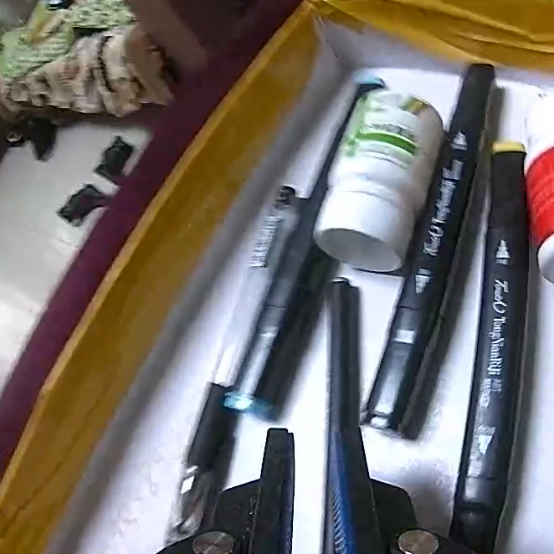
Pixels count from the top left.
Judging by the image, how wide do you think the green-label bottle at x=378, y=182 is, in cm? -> 3.1 cm
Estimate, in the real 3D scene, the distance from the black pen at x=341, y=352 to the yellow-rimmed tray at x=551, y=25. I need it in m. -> 0.134 m
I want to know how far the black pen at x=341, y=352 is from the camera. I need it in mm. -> 160 mm
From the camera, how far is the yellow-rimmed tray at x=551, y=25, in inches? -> 5.5 in
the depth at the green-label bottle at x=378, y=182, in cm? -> 15.1 cm
